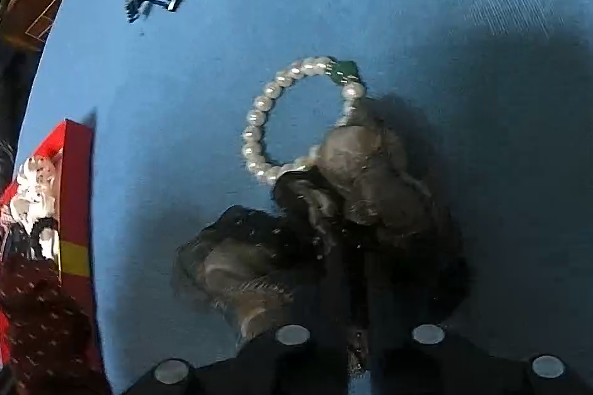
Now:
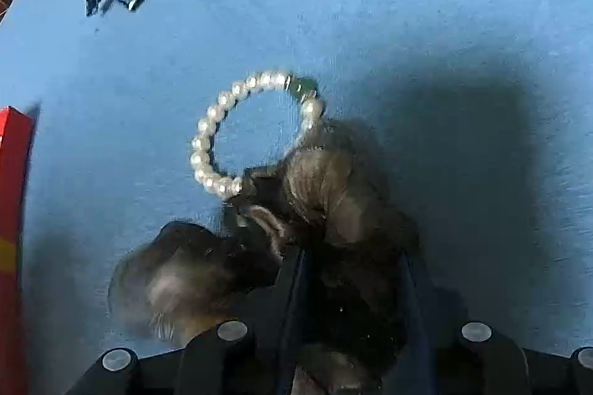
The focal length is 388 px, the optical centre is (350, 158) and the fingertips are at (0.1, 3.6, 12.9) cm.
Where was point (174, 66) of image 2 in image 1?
[218, 61]
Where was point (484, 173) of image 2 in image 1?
[529, 142]
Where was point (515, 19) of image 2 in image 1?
out of view
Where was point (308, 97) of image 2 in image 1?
[348, 81]
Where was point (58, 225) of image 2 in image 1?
[125, 226]
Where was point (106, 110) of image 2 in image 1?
[158, 113]
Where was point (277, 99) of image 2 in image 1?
[320, 83]
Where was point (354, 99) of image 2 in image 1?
[394, 78]
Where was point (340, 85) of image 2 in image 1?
[379, 65]
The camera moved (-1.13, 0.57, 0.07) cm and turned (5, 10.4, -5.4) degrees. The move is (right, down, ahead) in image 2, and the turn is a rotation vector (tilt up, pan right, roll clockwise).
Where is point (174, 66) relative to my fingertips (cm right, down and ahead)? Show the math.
Match in image 1: (218, 61)
Lens distortion: too large to triangulate
Depth: about 22.4 cm
Right of the camera: about -11.2 cm
Down from the camera: about -5.9 cm
Offset = (right, down, depth) - fingertips = (-11.2, -5.9, 22.4) - (0.1, 3.6, 12.9) = (-11.3, -9.5, 9.5) cm
If I closed now, would that point be between the fingertips? no
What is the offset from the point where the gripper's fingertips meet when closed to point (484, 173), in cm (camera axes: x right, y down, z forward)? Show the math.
Match in image 1: (529, 142)
Lens distortion: too large to triangulate
Depth: about 14.9 cm
Right of the camera: about 5.4 cm
Down from the camera: about 0.6 cm
Offset = (right, down, depth) - fingertips = (5.4, 0.6, 14.9) - (0.1, 3.6, 12.9) = (5.3, -3.0, 2.0) cm
If I closed now, would that point be between the fingertips? no
